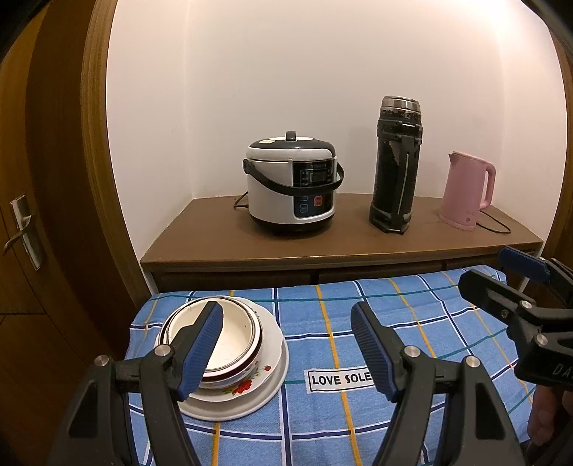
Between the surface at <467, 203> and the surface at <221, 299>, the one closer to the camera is the surface at <221, 299>.
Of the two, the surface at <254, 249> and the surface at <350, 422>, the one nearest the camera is the surface at <350, 422>.
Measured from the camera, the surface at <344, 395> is 23 centimeters away.
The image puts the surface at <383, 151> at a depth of 48 centimeters.
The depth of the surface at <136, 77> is 32 centimeters.
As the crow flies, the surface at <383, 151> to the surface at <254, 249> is 38 centimeters.
